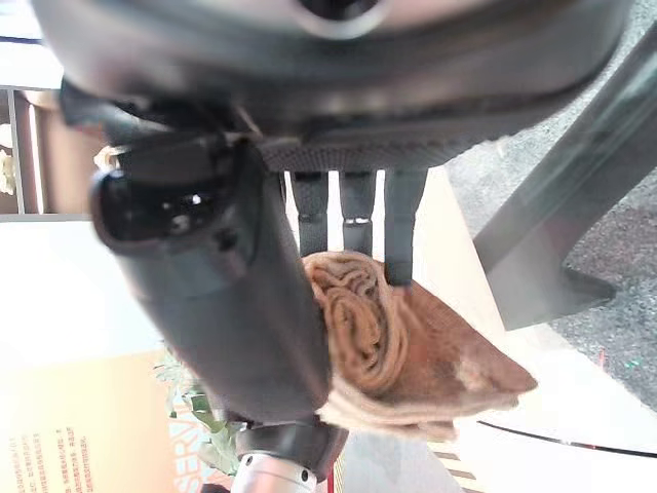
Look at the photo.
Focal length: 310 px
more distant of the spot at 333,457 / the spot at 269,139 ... The spot at 333,457.
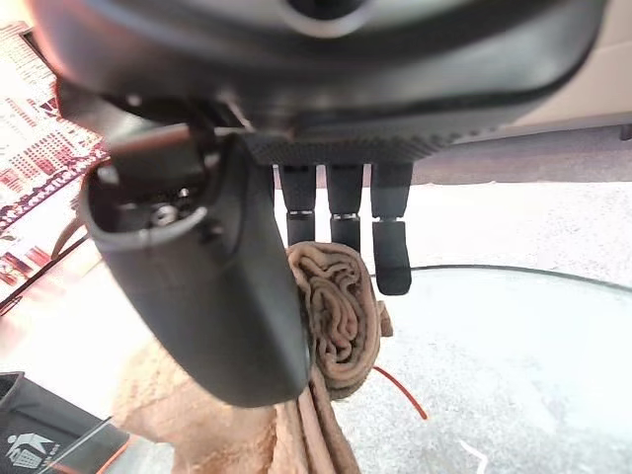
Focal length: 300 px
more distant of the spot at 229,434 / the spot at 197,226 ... The spot at 229,434.
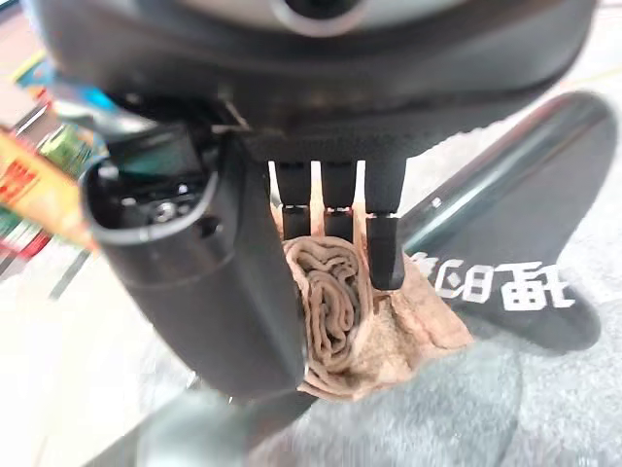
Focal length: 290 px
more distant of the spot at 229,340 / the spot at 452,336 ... The spot at 452,336.
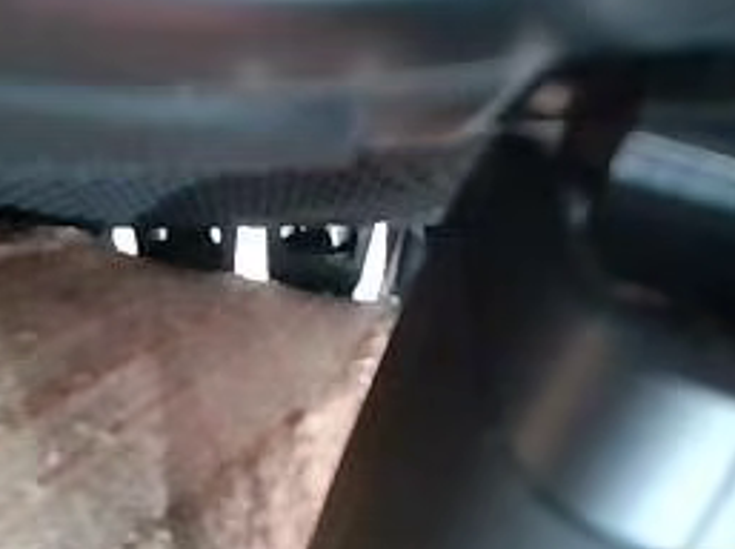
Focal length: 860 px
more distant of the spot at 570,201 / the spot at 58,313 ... The spot at 58,313.
